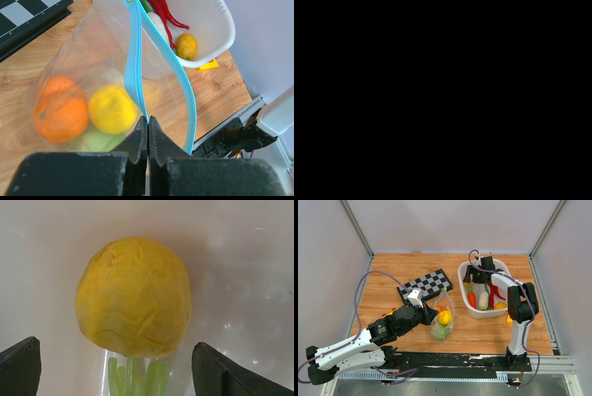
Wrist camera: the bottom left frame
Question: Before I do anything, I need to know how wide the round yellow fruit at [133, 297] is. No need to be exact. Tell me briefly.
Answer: The estimated width of the round yellow fruit at [133, 297] is 2 inches.

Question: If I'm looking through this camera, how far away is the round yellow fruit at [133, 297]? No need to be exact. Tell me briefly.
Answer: Along the camera's viewing axis, the round yellow fruit at [133, 297] is 5 inches out.

